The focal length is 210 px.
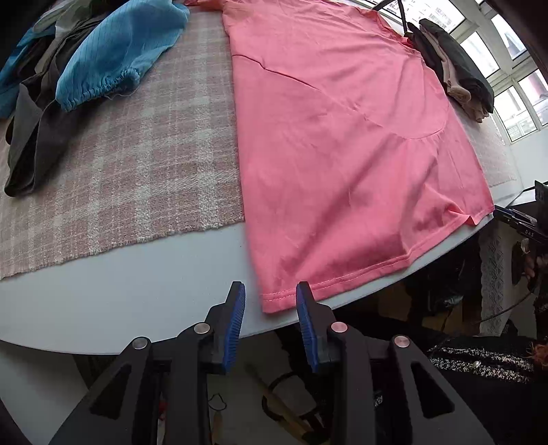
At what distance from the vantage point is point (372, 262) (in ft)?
0.534

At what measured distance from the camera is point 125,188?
0.131 meters

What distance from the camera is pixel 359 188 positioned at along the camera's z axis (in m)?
0.172

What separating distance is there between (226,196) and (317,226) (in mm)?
70

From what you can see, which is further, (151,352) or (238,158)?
(238,158)

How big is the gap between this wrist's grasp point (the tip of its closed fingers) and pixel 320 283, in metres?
0.042

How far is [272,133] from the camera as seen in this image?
6.42 inches

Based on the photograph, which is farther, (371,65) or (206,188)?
(371,65)

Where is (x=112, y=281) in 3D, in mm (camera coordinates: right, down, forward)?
(-115, 37, 120)

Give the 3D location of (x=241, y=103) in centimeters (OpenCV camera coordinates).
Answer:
(-2.6, -11.3, 16.2)

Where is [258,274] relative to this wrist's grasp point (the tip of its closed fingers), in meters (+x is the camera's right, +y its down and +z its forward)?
(-0.008, -0.006, 0.010)

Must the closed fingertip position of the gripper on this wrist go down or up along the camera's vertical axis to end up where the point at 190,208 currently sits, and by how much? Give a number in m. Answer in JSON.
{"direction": "up", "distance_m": 0.050}

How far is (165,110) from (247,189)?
0.350 ft

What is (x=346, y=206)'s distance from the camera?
16.5 cm

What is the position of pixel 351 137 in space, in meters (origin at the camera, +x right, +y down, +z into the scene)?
(0.079, -0.091, 0.181)

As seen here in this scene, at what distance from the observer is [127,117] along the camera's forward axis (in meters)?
0.138

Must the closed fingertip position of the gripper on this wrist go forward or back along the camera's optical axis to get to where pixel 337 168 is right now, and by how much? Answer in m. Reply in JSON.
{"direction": "forward", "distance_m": 0.038}

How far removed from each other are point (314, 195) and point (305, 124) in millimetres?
71

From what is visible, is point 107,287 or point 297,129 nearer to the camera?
point 107,287

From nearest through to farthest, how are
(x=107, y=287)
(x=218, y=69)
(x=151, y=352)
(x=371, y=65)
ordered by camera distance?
(x=151, y=352), (x=107, y=287), (x=218, y=69), (x=371, y=65)

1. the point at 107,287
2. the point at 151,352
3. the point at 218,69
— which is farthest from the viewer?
the point at 218,69

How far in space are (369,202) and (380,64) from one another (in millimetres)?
280

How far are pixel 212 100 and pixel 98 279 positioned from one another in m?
0.175

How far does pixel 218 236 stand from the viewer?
0.143 meters

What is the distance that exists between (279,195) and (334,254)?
0.060m

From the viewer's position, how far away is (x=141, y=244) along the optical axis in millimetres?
129

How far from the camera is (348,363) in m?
0.056
